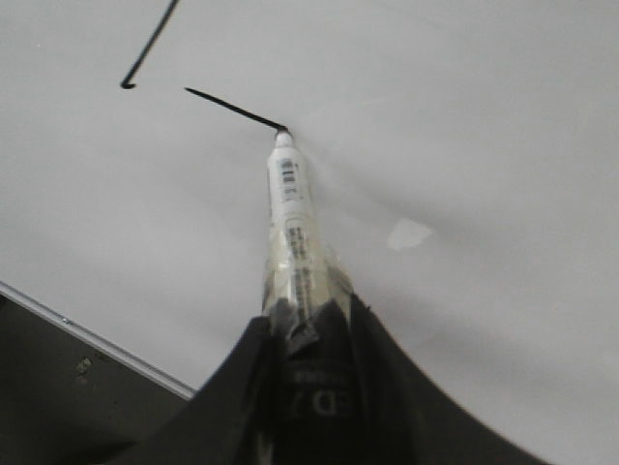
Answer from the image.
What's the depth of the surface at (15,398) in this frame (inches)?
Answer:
about 41.2 in
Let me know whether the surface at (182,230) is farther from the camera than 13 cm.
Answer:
yep
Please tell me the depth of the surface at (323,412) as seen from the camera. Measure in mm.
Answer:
about 75 mm
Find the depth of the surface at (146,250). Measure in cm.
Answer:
about 28.7 cm
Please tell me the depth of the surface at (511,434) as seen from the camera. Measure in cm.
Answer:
about 23.9 cm
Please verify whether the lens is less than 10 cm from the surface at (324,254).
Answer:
nope
